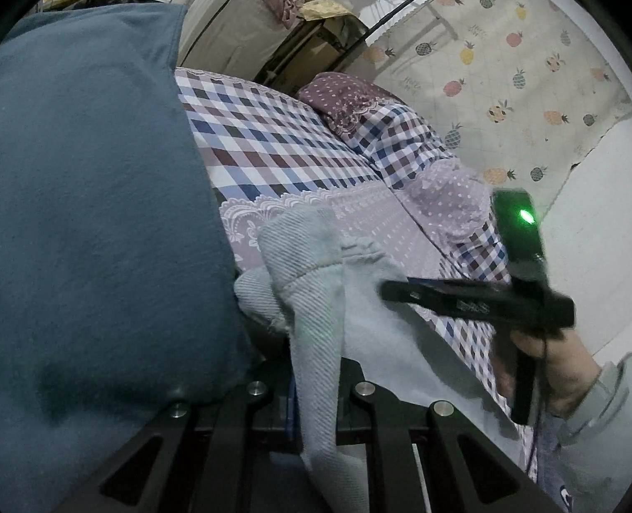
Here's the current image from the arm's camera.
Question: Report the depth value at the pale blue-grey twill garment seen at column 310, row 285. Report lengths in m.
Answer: Around 0.087 meters.

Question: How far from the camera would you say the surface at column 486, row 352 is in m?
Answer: About 0.479 meters from the camera.

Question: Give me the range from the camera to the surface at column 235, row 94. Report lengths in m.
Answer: Maybe 0.340 meters.

